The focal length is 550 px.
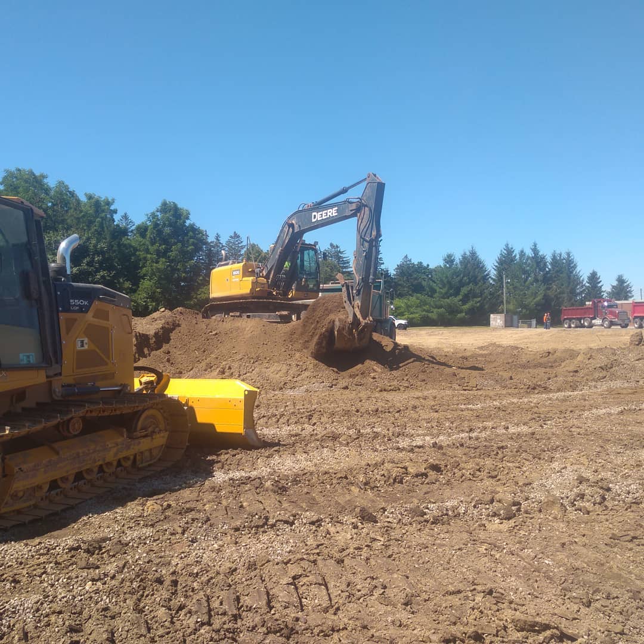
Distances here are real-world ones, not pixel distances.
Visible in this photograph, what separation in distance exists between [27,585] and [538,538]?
12.4 ft

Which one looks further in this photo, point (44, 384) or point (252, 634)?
point (44, 384)

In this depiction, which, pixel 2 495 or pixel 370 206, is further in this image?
pixel 370 206

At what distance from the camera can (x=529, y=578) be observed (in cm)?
375

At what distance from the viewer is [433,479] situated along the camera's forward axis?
601 cm

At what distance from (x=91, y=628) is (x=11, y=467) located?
1.92 meters

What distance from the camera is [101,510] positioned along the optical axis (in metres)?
5.04

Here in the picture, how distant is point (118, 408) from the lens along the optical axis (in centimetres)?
583

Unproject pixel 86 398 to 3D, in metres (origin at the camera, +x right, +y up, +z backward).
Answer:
(-2.38, -0.77, -5.55)

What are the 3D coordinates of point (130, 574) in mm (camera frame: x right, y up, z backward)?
(-1322, -1741, -3795)

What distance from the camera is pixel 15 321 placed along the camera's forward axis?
183 inches

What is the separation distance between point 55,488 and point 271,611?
2809 millimetres

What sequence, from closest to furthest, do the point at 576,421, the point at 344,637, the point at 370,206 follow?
the point at 344,637, the point at 576,421, the point at 370,206

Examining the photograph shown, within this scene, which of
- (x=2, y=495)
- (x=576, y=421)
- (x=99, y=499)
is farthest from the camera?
(x=576, y=421)

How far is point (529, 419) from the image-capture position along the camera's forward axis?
31.0 feet

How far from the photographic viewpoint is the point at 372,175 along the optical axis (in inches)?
602

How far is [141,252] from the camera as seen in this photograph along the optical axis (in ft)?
111

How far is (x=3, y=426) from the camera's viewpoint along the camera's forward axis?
443 cm

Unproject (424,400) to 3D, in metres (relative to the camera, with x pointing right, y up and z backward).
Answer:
(2.16, -1.66, -11.62)

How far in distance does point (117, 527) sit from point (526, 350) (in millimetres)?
18871

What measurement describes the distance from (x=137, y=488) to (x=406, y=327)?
4970 cm

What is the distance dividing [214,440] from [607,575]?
16.5 ft

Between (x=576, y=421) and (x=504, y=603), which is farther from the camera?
(x=576, y=421)
